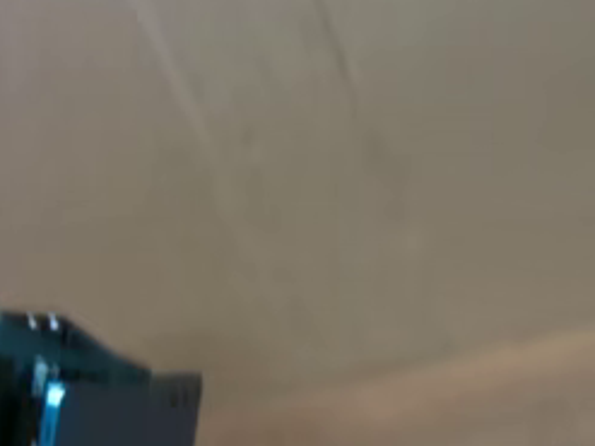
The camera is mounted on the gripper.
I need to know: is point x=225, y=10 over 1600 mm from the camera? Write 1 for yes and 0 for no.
0
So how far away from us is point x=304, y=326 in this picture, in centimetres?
71.6 cm
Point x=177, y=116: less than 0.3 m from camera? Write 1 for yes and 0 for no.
0
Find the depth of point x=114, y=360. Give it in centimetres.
44.1 cm
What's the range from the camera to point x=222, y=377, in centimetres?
76.7 cm
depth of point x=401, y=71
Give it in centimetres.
60.2 cm
